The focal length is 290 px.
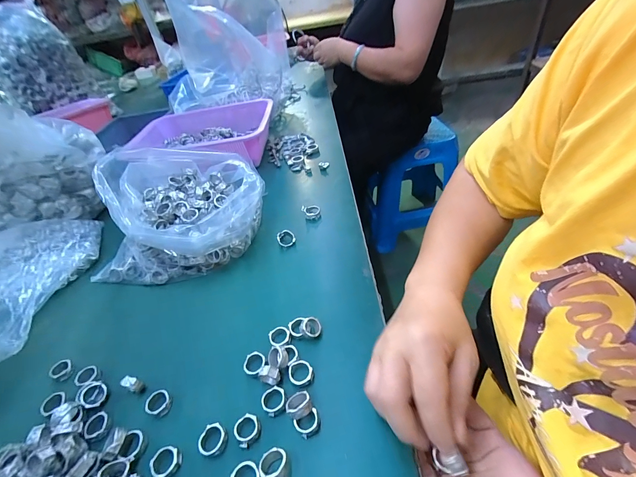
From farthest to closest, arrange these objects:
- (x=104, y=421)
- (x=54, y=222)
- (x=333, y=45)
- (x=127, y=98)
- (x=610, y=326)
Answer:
(x=127, y=98) > (x=333, y=45) > (x=54, y=222) > (x=104, y=421) > (x=610, y=326)

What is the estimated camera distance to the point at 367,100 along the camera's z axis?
3.205ft

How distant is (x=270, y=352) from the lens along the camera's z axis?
0.29 meters

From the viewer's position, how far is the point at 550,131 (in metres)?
0.21

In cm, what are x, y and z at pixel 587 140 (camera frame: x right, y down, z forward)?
(15.9, -5.8, 17.3)

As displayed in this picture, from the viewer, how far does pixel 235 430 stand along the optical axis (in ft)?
0.81

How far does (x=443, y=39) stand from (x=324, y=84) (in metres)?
0.36

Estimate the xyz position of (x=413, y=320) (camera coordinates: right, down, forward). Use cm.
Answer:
(7.5, 6.4, 22.9)

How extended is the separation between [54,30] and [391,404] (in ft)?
5.05

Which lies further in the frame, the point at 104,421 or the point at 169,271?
the point at 169,271

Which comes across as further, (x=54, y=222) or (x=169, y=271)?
(x=54, y=222)

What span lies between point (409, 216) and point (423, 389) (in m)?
1.05

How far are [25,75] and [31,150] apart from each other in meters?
0.74

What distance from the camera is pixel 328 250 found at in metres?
0.40

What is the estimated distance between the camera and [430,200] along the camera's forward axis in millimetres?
1638

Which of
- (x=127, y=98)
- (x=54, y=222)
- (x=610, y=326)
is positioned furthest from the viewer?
(x=127, y=98)

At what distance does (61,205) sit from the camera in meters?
0.48

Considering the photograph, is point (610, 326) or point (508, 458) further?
point (508, 458)

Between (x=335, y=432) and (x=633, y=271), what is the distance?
22.3 cm

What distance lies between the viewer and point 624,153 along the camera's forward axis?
6.01 inches

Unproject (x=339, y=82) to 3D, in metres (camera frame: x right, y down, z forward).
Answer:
(0.073, -0.517, 0.969)

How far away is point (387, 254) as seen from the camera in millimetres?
1298

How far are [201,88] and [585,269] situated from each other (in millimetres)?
790
